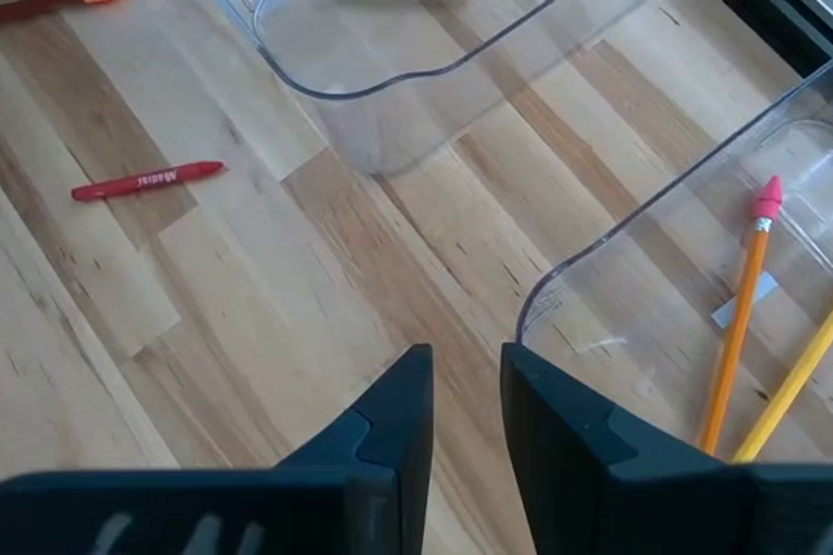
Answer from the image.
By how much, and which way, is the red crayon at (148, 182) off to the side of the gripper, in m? Should be 0.173m to the left.
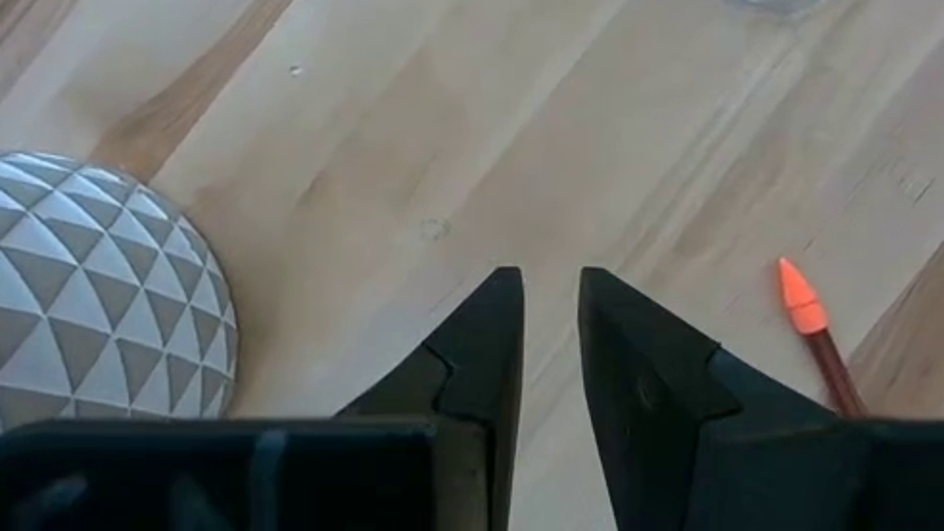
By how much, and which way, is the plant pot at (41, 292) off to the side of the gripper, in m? Should be 0.104m to the left.
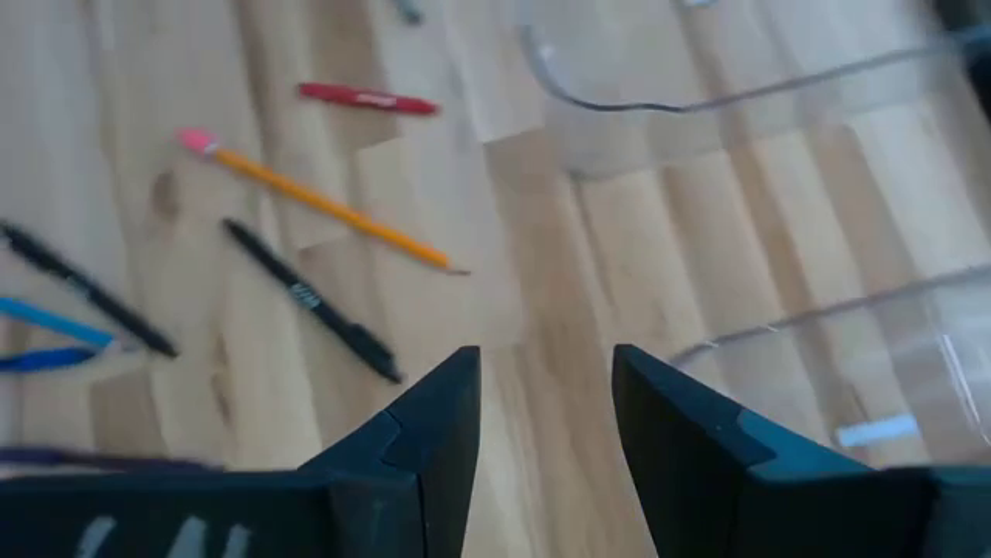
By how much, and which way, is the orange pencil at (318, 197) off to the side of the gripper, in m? Should be 0.124m to the left.
